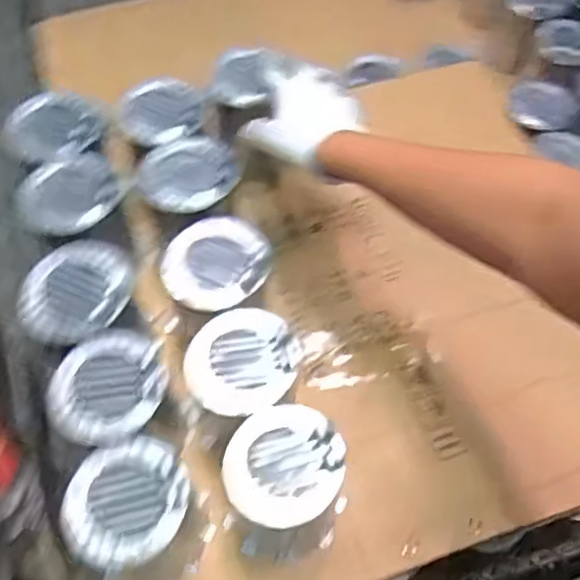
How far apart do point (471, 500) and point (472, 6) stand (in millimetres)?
827

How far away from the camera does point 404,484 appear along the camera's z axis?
1.994 feet

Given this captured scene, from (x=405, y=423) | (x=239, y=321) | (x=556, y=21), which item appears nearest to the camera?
(x=239, y=321)

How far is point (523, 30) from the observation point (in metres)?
1.098

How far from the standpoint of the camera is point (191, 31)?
116.6cm

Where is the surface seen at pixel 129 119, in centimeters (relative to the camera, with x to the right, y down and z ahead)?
(-15.8, -16.8, 69.1)

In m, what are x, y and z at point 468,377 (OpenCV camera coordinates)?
(0.174, 0.085, 0.656)

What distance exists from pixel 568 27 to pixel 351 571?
0.799 metres

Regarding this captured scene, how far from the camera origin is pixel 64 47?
113.6 centimetres

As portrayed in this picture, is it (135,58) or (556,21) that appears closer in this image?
(556,21)

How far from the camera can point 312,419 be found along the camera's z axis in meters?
0.525

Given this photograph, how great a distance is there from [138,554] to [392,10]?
0.975 meters

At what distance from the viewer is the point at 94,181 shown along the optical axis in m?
0.639

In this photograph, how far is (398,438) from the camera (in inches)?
24.70

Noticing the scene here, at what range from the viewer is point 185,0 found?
112.3cm

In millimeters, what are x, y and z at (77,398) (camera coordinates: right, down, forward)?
(-167, 85, 539)

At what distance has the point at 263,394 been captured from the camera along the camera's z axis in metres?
0.539

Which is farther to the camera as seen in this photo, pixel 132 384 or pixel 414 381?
pixel 414 381

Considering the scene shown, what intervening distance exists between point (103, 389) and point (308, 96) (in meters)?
0.327

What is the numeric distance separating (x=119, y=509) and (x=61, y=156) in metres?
0.347

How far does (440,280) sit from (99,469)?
1.271 ft

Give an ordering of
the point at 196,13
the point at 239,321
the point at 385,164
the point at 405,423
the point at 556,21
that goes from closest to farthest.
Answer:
the point at 385,164, the point at 239,321, the point at 405,423, the point at 556,21, the point at 196,13
